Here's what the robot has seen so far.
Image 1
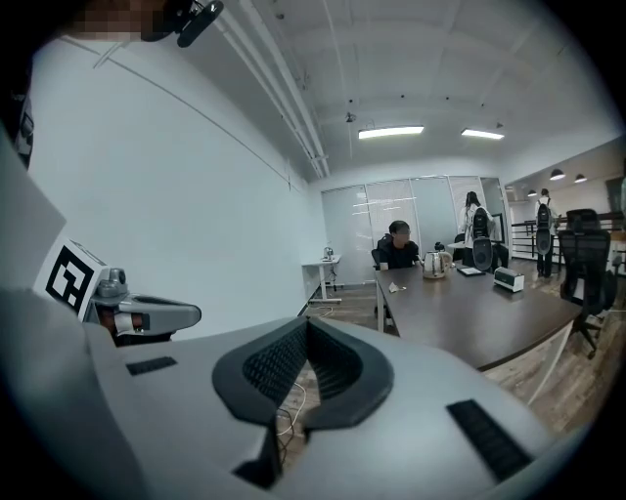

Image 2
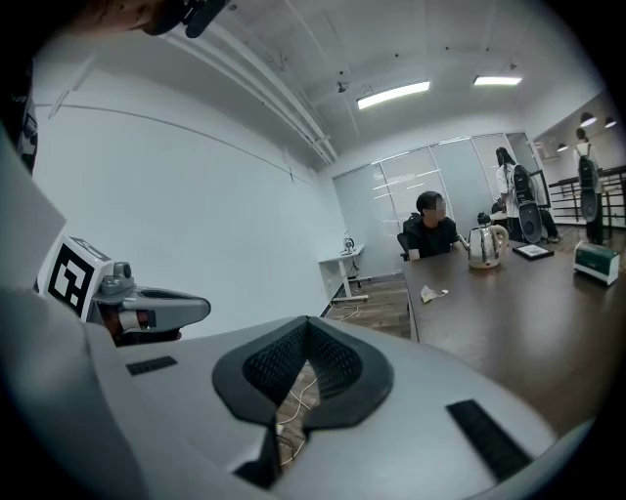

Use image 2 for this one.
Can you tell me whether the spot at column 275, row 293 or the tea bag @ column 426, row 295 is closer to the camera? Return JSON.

{"result": "tea bag @ column 426, row 295"}

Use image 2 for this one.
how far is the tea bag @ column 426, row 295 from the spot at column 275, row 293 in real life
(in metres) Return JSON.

{"result_m": 1.21}

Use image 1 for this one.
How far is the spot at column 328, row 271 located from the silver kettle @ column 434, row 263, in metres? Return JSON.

{"result_m": 2.74}

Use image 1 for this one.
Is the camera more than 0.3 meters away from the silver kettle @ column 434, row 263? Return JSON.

{"result": true}

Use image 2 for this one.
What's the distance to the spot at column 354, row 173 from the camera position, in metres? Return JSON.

{"result_m": 2.97}

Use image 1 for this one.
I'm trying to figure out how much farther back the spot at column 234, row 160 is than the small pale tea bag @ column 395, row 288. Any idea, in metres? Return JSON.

{"result_m": 0.42}

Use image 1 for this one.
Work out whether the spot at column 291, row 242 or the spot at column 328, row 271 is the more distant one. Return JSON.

{"result": "spot at column 328, row 271"}

